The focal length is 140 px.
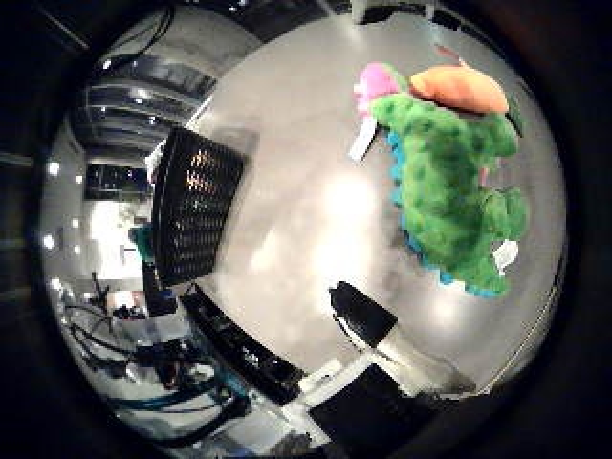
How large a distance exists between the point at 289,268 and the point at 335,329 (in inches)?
4.25

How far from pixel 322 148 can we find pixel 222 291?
14.90 inches

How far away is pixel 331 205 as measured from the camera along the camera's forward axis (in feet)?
0.57

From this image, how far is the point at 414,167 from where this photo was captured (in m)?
0.09

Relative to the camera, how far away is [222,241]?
0.998 ft

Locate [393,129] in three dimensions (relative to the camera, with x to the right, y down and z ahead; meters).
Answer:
(0.088, -0.095, 0.109)

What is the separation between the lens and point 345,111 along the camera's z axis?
0.16 m

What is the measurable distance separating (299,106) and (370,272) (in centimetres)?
27.7

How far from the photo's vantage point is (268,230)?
0.745ft

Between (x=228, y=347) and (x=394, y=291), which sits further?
(x=228, y=347)

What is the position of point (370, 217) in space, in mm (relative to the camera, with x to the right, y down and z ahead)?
(73, -10, 149)

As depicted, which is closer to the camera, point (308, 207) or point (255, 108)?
point (308, 207)

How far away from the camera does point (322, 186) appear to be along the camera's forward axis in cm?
18.0

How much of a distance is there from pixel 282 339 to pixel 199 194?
0.30 metres

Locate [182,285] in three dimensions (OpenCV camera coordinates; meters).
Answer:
(-2.590, 1.290, 2.323)

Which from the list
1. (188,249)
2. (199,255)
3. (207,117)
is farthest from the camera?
(207,117)

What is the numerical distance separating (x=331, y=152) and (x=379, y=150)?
6.1 centimetres

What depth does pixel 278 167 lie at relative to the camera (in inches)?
8.65

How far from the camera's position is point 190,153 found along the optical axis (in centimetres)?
16.8

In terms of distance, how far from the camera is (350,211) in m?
0.16

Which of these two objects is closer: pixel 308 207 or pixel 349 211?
pixel 349 211

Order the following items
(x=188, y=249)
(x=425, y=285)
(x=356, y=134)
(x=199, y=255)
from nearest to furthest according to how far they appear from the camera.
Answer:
(x=425, y=285) < (x=356, y=134) < (x=188, y=249) < (x=199, y=255)

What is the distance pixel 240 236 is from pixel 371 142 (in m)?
0.27
